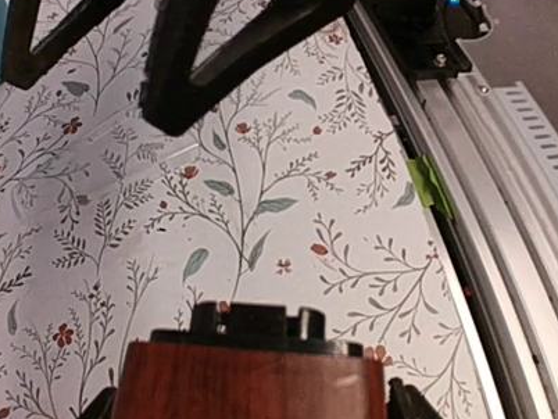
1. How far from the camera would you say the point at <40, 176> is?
About 32.8 cm.
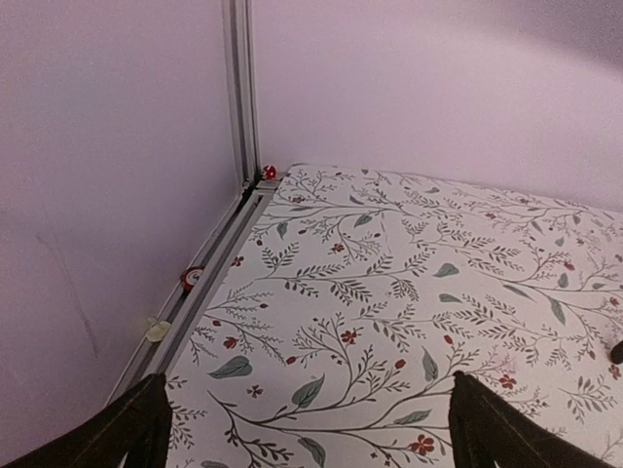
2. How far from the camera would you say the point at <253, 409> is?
About 21.1 cm.
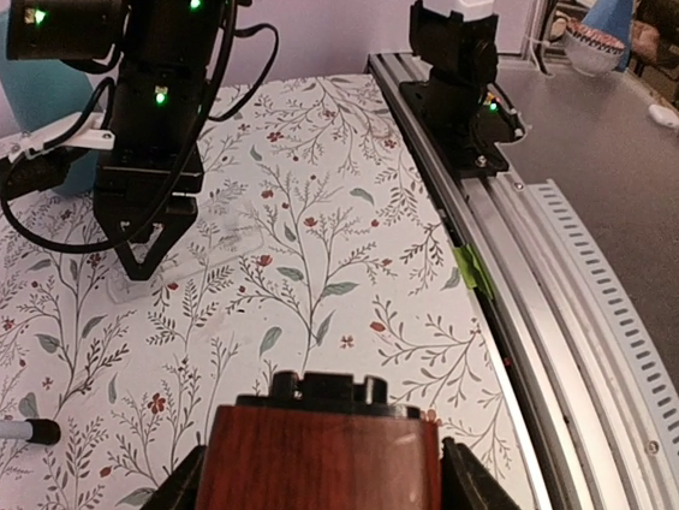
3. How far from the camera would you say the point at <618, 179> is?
About 41.3 cm.
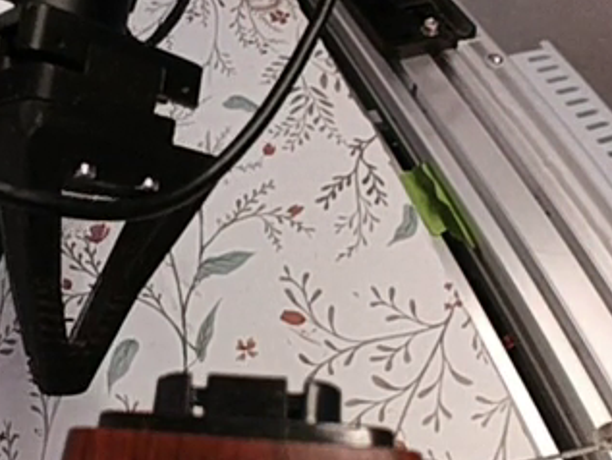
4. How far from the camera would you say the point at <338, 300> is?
About 30.0 cm.
